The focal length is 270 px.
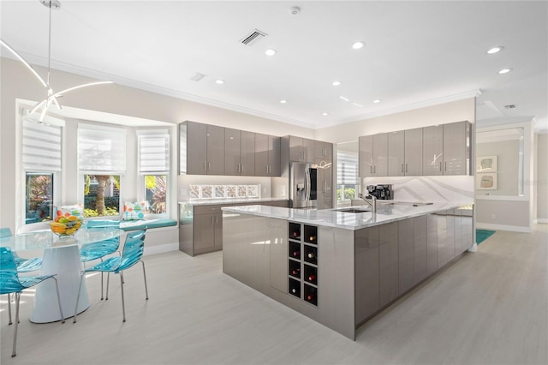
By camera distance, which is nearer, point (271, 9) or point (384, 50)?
point (271, 9)

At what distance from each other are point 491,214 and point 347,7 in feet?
24.6

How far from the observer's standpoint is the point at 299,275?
8.40 ft

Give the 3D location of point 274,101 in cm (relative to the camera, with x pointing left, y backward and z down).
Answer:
(-1, -537, -163)

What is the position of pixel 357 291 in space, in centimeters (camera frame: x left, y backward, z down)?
(-66, -212, 87)

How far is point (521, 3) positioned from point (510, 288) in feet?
9.74

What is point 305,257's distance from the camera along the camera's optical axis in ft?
8.16

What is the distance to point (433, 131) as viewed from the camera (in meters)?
4.84

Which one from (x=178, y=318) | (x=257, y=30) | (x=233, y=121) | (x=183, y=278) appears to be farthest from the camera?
(x=233, y=121)

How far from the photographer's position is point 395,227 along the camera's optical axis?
257 centimetres

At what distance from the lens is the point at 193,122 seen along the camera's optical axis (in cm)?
469

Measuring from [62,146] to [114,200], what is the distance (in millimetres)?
1173

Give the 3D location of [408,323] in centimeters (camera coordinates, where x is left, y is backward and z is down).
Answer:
(-118, -232, 123)

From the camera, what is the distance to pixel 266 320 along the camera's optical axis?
2.38m

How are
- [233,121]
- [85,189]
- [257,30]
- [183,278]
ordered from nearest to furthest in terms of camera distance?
[257,30], [183,278], [85,189], [233,121]

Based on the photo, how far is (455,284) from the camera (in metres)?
3.21

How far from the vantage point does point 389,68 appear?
12.4ft

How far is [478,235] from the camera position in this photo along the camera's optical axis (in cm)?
625

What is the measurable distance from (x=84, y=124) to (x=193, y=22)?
2.95 metres

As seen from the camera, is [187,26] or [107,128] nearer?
[187,26]

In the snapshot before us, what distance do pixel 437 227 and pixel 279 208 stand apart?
2.06 m

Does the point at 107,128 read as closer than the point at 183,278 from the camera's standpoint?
No

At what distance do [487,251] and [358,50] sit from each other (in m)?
4.26
